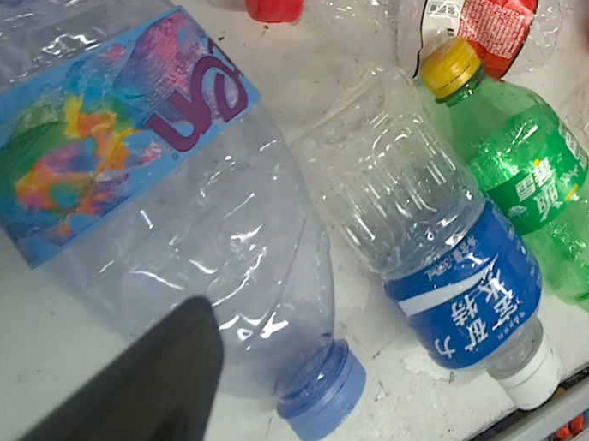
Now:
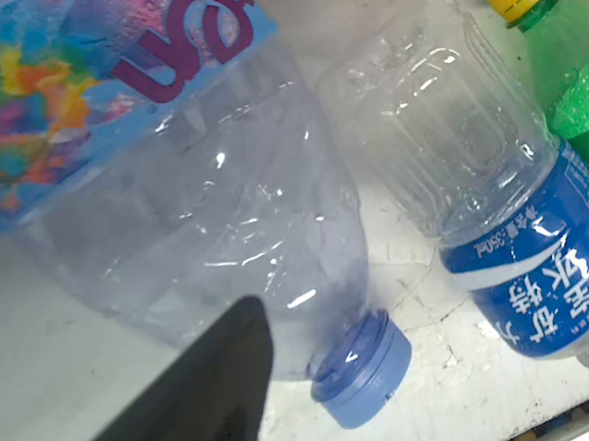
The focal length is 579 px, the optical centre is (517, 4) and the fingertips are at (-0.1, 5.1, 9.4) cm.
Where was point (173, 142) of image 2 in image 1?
[188, 185]
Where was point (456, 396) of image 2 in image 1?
[384, 425]
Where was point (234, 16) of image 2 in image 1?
[234, 83]
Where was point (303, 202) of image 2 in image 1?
[285, 241]
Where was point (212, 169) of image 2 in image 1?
[215, 210]
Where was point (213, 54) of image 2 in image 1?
[221, 113]
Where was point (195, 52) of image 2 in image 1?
[209, 111]
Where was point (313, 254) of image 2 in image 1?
[291, 288]
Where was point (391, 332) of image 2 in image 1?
[350, 356]
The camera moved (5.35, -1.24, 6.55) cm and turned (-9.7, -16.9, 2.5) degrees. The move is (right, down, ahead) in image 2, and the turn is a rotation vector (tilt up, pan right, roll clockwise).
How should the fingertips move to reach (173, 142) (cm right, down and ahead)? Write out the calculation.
Match in image 1: (188, 185)
Lens distortion: small
Corrected for the turn = (188, 185) rotated by (9.7, 16.9, -2.5) degrees = (399, 77)
Parallax in x = 399 - 173 = 226 px
Pixels from centre = 399 - 517 = -118 px
Depth = (focal length · move right - pixels from centre · move ahead) / parallax = (579 · 5.35 - (-118) · 6.55) / 226 = (3097.65 - (-772.9)) / 226 = 3870.55 / 226 = 17.1 cm
Right of the camera ≈ -10.2 cm
Down from the camera ≈ 3.8 cm
Offset = (right, down, depth) - fingertips = (-10.2, 3.8, 17.1) - (-0.1, 5.1, 9.4) = (-10.1, -1.3, 7.7) cm
Is that point where the fingertips would close? no
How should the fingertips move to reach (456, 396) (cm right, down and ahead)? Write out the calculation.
Match in image 1: (384, 425)
Lens distortion: small
Corrected for the turn = (384, 425) rotated by (9.7, 16.9, -2.5) degrees = (576, 286)
Parallax in x = 576 - 456 = 120 px
Pixels from centre = 576 - 517 = 59 px
Depth = (focal length · move right - pixels from centre · move ahead) / parallax = (579 · 5.35 - 59 · 6.55) / 120 = (3097.65 - 386.45) / 120 = 2711.2 / 120 = 22.6 cm
Right of the camera ≈ -2.4 cm
Down from the camera ≈ 14.3 cm
Offset = (right, down, depth) - fingertips = (-2.4, 14.3, 22.6) - (-0.1, 5.1, 9.4) = (-2.3, 9.2, 13.2) cm
Is that point where the fingertips would close? no
